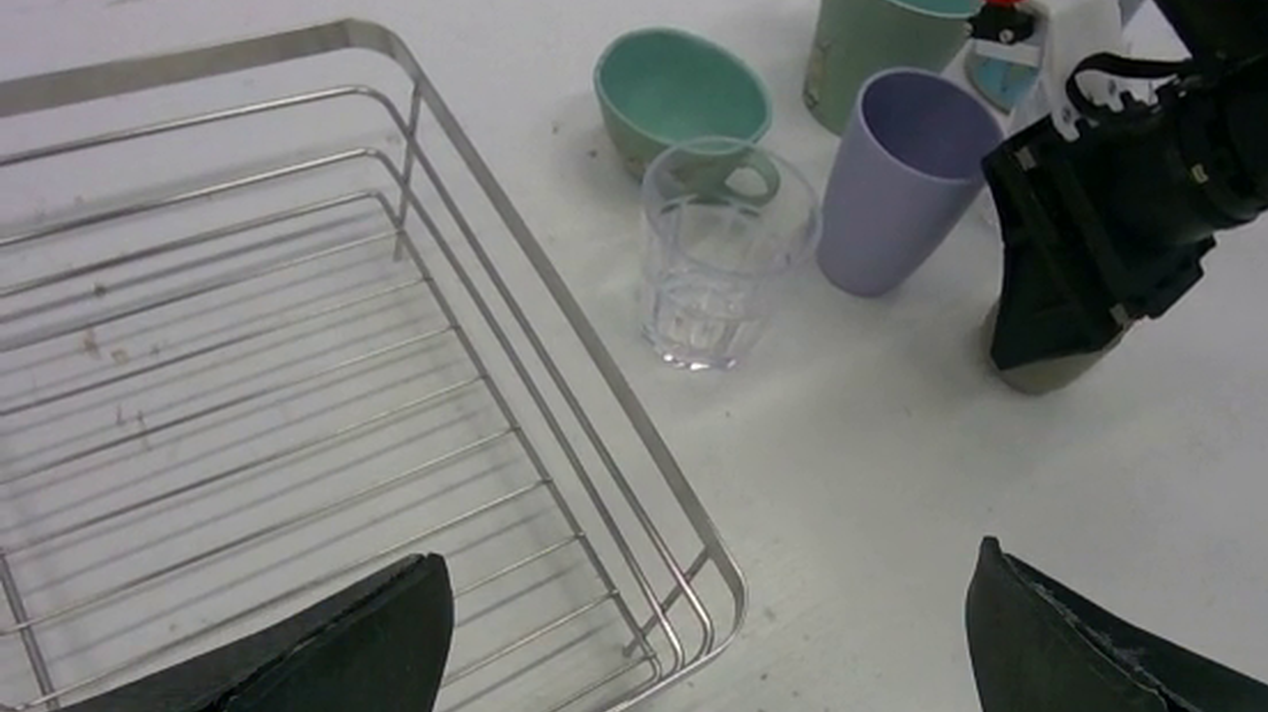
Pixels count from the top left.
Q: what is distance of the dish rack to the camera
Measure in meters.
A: roughly 0.415m
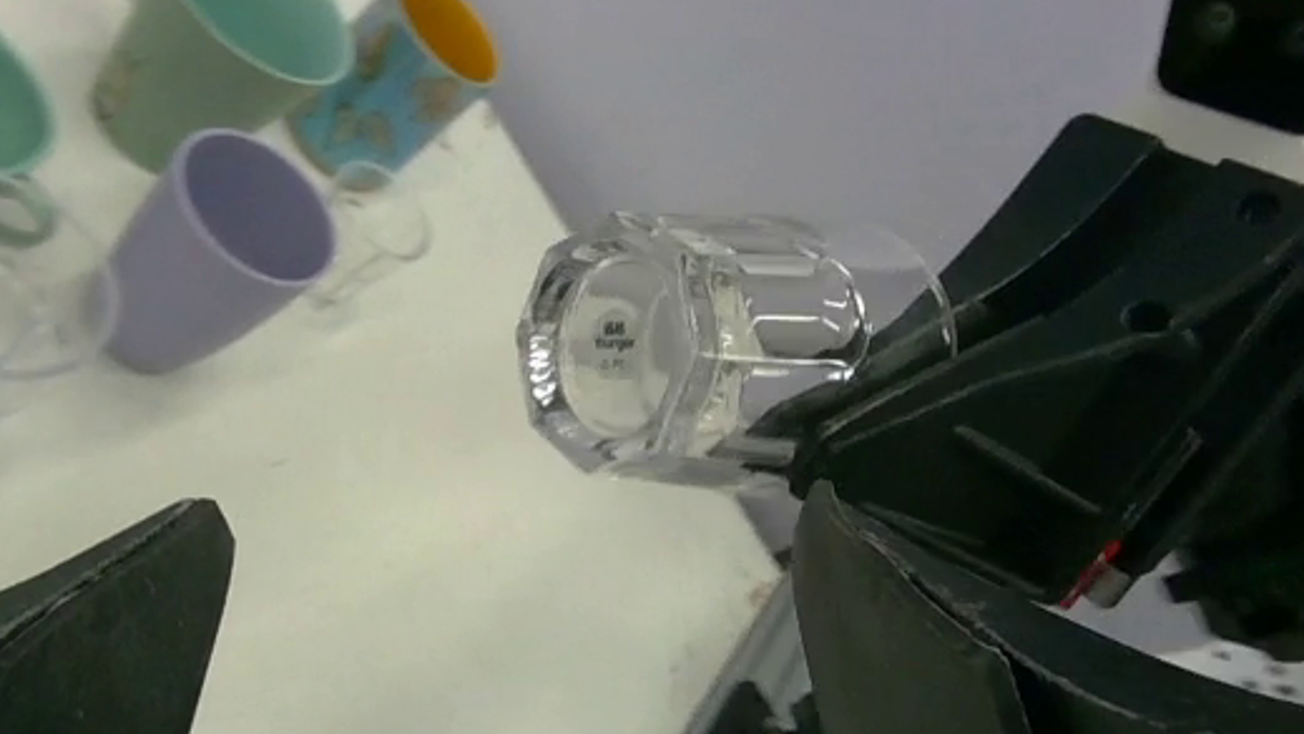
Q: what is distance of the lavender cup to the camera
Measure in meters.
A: roughly 0.442m
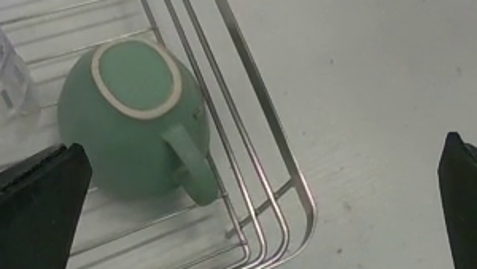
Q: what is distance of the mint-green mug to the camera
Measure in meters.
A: roughly 0.314m
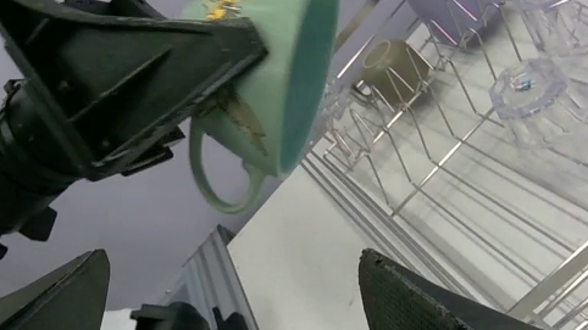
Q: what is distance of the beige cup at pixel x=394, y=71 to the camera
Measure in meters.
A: roughly 0.528m
